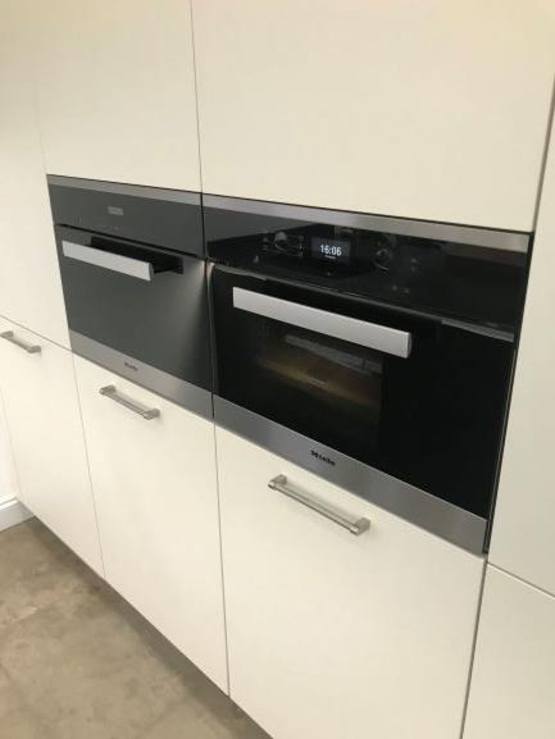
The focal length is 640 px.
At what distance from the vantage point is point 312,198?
0.94 metres

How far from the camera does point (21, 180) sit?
5.36 ft

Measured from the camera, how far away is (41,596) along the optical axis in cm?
210

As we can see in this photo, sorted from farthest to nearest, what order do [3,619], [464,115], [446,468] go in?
[3,619], [446,468], [464,115]

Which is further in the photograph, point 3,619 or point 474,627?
point 3,619

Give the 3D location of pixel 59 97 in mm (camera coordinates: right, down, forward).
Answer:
(-473, -590, 1380)

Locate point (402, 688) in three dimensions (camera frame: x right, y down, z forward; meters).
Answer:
(0.21, 0.54, 1.08)

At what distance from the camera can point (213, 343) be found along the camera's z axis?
1223 millimetres

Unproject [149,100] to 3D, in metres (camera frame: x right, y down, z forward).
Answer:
(-0.23, -0.49, 1.15)

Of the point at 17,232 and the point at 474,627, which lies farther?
the point at 17,232

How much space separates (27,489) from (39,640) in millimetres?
538

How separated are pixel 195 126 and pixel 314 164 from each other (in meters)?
0.28

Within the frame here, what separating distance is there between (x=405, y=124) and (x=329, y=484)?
0.58 meters

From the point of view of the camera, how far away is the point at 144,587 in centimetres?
174

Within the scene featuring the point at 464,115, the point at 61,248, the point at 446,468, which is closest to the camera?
the point at 464,115

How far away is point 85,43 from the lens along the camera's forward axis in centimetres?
125

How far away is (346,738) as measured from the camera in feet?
4.11

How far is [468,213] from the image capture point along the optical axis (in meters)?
0.76

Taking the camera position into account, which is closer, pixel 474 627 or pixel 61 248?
pixel 474 627

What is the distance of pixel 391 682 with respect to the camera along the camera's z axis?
1097 mm

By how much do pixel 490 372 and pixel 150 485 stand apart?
98 cm

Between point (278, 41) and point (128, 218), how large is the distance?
543mm

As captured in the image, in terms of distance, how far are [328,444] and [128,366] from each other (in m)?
0.61
